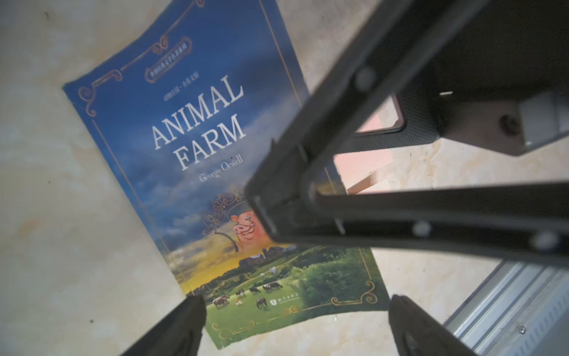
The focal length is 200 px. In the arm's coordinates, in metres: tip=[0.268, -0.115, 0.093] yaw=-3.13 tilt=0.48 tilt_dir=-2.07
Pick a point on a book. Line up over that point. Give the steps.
Book: at (197, 138)
Where the gripper would land: (265, 241)
Error right in the image: about -0.048 m
Error up in the image: about 0.077 m
Image right, in the arm's axes = (cos(yaw), sin(yaw)) = (cos(-3.13), sin(-3.13)) = (-1.000, -0.012)
Image up, in the arm's axes = (-sin(yaw), cos(yaw)) = (0.012, -1.000)
Move = error right * image right + error up * image up = -0.048 * (-1.000, -0.012) + 0.077 * (0.012, -1.000) = (0.049, -0.076) m
Target = tip + move = (0.268, -0.115) + (0.049, -0.076) = (0.317, -0.191) m
Distance to move = sqrt(0.049^2 + (-0.076)^2) = 0.090 m
Lined up to begin with (within 0.02 m)? 0.090 >= 0.02, so no
